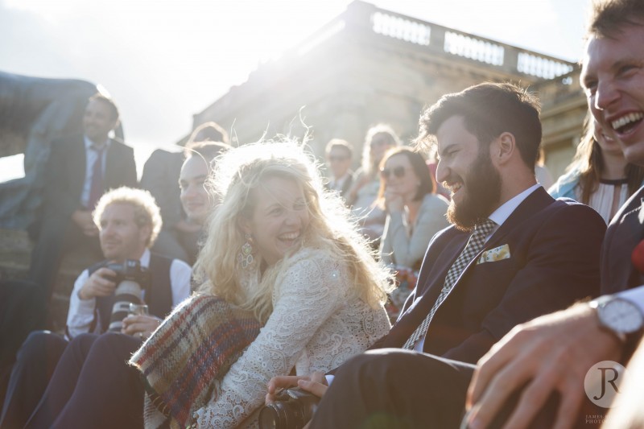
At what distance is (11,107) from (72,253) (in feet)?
9.90

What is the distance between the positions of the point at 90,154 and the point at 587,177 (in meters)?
5.73

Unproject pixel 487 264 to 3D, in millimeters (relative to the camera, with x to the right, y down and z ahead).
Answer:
(637, 192, 2736)

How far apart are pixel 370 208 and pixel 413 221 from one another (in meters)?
1.68

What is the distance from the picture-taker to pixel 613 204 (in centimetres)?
392

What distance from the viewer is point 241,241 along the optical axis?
3871 millimetres

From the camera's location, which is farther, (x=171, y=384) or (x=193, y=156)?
(x=193, y=156)

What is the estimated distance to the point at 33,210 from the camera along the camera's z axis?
27.8 feet

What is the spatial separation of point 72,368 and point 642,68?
139 inches

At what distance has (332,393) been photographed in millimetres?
1774

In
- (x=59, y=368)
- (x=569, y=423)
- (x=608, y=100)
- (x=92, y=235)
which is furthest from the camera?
(x=92, y=235)

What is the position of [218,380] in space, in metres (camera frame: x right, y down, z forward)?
(-0.49, 0.78, 3.35)

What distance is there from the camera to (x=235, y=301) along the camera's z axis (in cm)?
373

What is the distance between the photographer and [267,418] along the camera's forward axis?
2422mm

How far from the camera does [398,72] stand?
67.9 feet

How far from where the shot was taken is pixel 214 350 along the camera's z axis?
3344 millimetres

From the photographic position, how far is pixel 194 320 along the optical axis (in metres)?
3.44

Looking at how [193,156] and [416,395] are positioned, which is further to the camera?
[193,156]

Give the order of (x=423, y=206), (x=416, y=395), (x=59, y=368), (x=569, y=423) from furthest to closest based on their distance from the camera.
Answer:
(x=423, y=206), (x=59, y=368), (x=416, y=395), (x=569, y=423)

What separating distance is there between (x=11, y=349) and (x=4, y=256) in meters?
2.91

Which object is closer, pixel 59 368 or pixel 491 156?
pixel 491 156

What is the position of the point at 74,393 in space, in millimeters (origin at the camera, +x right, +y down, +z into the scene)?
(-1343, 974, 3854)

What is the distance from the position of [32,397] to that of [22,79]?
20.7ft
